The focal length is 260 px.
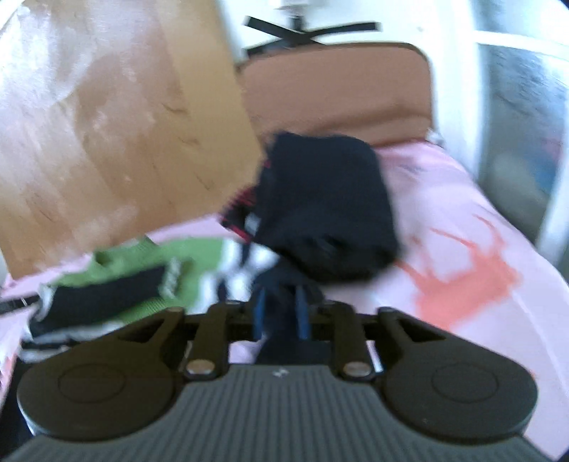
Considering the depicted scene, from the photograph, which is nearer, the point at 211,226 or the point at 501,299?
the point at 501,299

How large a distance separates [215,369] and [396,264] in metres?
0.276

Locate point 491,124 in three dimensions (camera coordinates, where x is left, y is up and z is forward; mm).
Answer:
(-386, 196, 351)

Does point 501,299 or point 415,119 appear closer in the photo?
point 501,299

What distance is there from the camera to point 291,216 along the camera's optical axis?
31.3cm

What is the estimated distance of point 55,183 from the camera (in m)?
0.433

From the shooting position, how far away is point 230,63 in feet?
1.184

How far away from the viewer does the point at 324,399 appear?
0.048m

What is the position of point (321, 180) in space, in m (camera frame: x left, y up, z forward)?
(-0.053, 0.062, 0.318)

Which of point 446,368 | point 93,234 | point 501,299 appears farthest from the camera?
point 93,234

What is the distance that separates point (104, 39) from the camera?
0.982 ft

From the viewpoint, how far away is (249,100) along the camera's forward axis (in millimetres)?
393

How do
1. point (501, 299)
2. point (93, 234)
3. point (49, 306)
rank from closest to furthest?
point (501, 299) → point (49, 306) → point (93, 234)

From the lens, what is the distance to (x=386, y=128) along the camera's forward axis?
42.3cm

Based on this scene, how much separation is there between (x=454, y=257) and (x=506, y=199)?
26.2cm

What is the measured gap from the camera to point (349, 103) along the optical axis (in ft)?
1.310

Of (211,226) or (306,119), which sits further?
(211,226)

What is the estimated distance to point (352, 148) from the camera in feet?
1.138

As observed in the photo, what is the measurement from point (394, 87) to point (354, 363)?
466 mm

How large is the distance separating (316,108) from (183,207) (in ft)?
0.954

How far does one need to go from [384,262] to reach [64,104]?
0.569 meters

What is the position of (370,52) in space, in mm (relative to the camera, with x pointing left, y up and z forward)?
(-152, 293, 356)

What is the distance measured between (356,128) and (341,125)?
1.06 inches
